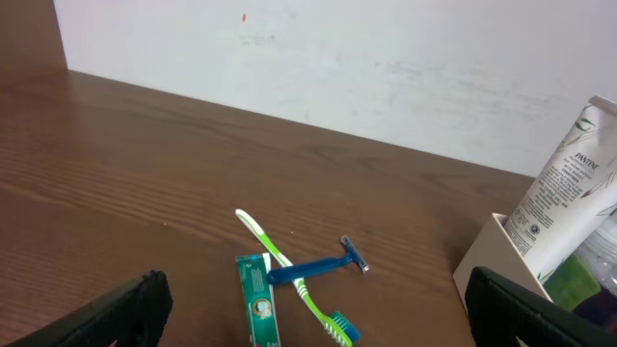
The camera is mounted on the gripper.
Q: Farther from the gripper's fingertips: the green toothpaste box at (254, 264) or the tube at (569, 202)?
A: tube
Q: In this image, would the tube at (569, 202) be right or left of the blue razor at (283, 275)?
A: right
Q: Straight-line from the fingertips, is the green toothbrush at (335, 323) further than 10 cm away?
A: Yes
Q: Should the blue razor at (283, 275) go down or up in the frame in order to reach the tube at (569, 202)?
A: up
